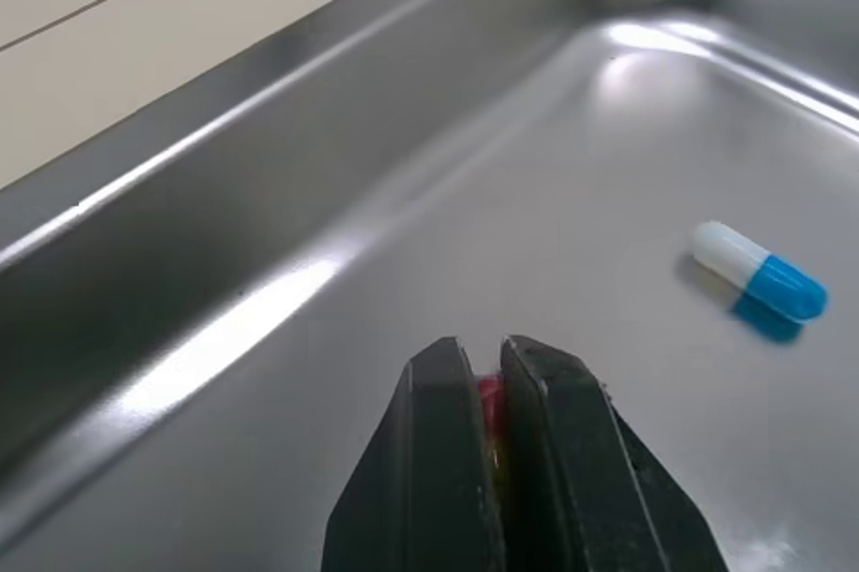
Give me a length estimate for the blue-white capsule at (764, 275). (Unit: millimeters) 23 mm
